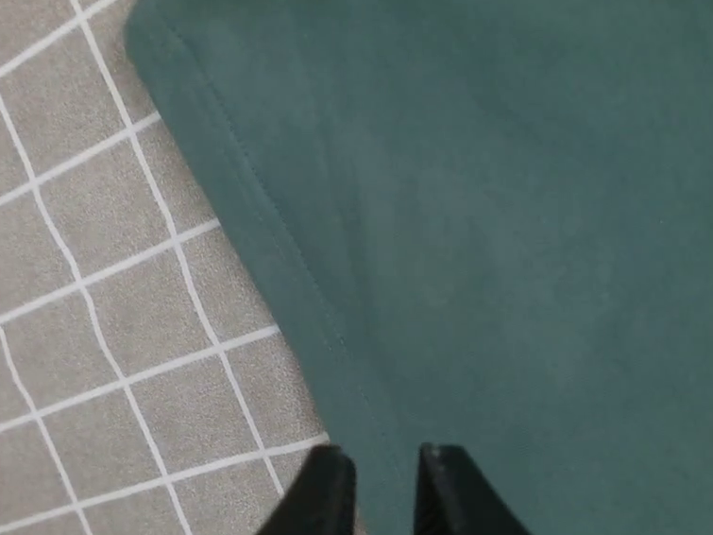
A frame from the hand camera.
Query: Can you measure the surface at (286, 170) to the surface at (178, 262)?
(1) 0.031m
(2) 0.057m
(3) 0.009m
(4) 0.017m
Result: (2)
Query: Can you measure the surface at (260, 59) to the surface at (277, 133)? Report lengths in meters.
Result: 0.022m
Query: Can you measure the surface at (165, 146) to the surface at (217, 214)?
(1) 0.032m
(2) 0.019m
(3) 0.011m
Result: (1)
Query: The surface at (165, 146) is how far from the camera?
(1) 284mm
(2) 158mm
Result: (1)
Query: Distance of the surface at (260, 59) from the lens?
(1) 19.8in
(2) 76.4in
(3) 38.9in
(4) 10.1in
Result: (4)
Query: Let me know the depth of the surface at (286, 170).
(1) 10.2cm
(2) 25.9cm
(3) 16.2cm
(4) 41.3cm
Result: (2)
